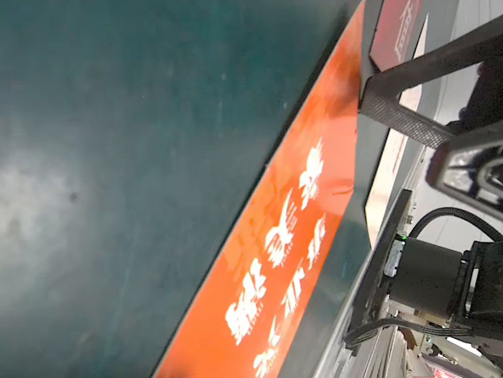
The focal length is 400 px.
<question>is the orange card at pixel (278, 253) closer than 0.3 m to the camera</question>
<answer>yes</answer>
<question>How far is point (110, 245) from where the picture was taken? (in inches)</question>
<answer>2.3 in</answer>
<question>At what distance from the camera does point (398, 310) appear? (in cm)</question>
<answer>43.6 cm</answer>
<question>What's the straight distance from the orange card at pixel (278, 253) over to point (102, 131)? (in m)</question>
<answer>0.095 m</answer>
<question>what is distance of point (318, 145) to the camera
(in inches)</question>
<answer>5.7 in</answer>
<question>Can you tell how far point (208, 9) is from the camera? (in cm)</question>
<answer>6.2 cm</answer>
